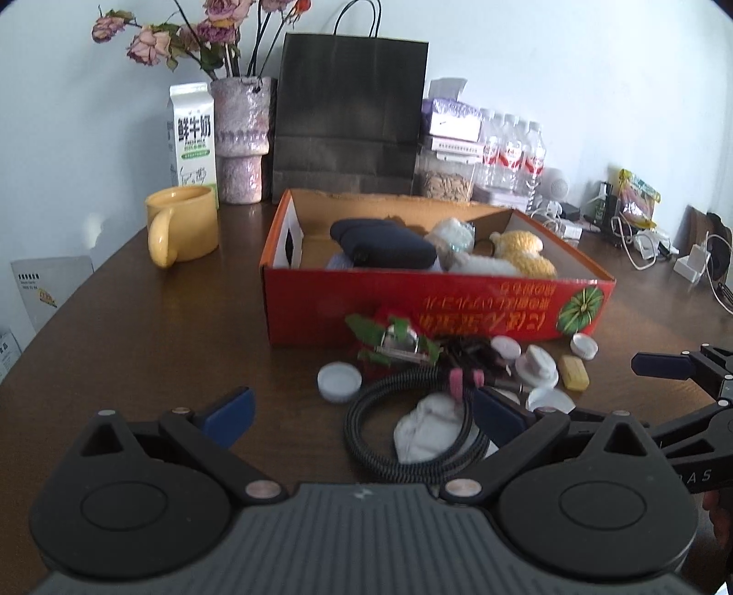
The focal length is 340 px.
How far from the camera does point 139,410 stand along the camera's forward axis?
0.192m

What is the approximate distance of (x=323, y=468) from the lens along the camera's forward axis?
0.591 feet

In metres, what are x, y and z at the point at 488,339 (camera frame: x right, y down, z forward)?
(0.109, 0.029, 0.285)

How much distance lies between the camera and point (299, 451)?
0.188 meters

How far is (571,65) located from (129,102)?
3.373 ft

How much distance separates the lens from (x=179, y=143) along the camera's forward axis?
451 mm

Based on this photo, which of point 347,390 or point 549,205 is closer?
point 347,390

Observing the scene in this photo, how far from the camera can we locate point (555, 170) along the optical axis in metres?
0.661

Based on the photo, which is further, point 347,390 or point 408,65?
point 408,65

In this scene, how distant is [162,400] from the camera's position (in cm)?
20.4

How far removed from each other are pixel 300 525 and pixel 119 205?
89.0 centimetres

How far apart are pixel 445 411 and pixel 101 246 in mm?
925

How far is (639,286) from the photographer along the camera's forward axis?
18.27 inches

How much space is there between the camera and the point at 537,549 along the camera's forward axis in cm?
3.9

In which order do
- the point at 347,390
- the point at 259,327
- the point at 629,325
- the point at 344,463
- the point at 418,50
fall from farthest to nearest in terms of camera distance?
the point at 418,50
the point at 629,325
the point at 259,327
the point at 347,390
the point at 344,463

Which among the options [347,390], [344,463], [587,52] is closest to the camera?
[344,463]

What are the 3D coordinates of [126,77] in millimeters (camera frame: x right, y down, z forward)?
(-534, -513, 495)

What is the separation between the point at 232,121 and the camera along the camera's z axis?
0.494 metres

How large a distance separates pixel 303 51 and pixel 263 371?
53.3 centimetres

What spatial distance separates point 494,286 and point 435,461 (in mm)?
143

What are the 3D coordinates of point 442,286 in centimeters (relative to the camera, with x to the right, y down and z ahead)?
(5.8, -1.4, 24.7)

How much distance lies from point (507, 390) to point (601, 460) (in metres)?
0.155

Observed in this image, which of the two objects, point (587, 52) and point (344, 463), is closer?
point (344, 463)
